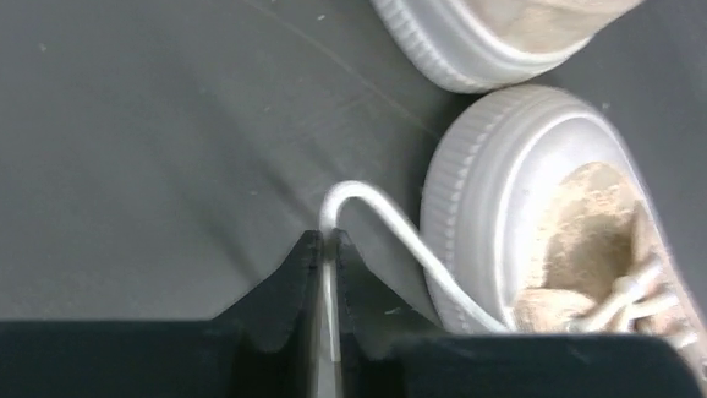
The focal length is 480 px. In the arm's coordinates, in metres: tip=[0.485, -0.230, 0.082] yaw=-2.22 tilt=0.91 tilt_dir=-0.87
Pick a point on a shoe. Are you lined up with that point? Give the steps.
Shoe: at (540, 219)
Where the gripper would land if it went straight down: (291, 227)
Error right in the image ≈ 0.084 m
Error up in the image ≈ 0.005 m
Image right, in the arm's axes = (cos(yaw), sin(yaw)) = (cos(-2.22), sin(-2.22)) = (-0.605, -0.797)
Image up, in the arm's axes = (-sin(yaw), cos(yaw)) = (0.797, -0.605)
Move = error right * image right + error up * image up = 0.084 * (-0.605, -0.797) + 0.005 * (0.797, -0.605) = (-0.047, -0.070) m
Target = tip + move = (0.485, -0.230) + (-0.047, -0.070) = (0.438, -0.300) m
Distance to move = sqrt((-0.047)^2 + (-0.070)^2) = 0.084 m
Lined up (within 0.02 m)? 0.084 >= 0.02, so no
